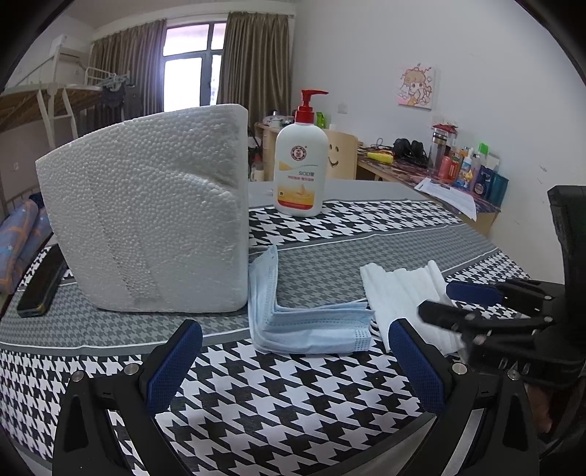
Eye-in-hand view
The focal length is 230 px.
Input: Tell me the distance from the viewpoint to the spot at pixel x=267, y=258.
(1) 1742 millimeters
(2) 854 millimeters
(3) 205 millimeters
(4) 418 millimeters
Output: (3) 205 millimeters
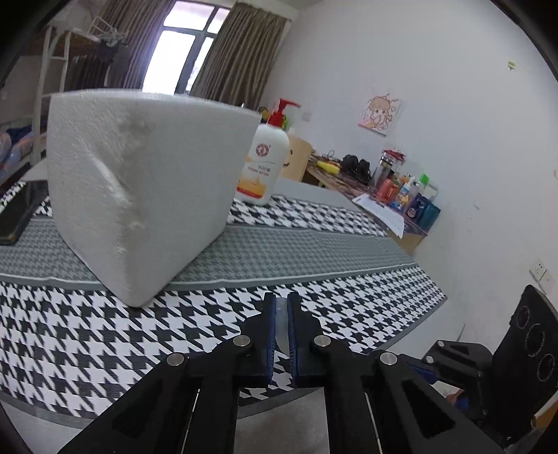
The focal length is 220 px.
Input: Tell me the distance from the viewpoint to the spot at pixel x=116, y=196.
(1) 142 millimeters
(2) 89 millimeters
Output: (2) 89 millimeters
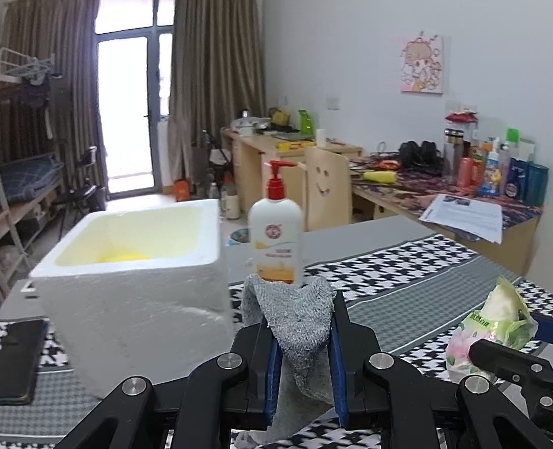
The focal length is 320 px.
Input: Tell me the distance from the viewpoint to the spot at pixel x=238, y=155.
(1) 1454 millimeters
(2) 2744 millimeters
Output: (2) 2744 millimeters
